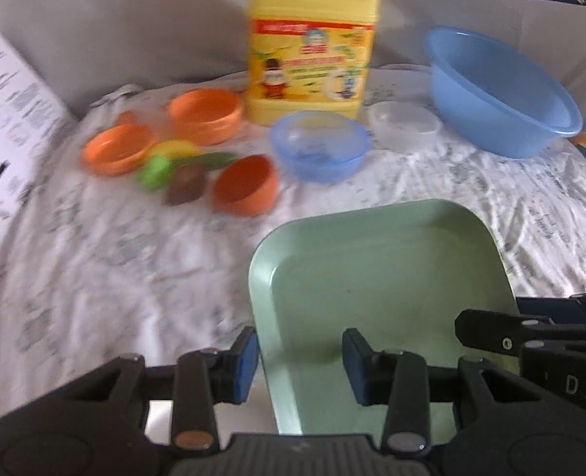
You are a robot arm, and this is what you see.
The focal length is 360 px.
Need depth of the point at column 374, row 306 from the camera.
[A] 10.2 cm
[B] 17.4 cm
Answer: [B] 17.4 cm
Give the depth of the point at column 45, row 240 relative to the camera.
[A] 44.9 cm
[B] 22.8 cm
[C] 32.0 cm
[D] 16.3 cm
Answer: [C] 32.0 cm
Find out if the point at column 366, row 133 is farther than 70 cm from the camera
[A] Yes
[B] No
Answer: [B] No
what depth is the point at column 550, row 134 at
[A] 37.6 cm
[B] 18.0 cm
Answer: [A] 37.6 cm
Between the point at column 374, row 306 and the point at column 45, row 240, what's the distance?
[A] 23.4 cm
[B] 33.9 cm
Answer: [B] 33.9 cm
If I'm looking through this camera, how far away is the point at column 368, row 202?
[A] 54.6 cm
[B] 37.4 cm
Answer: [B] 37.4 cm
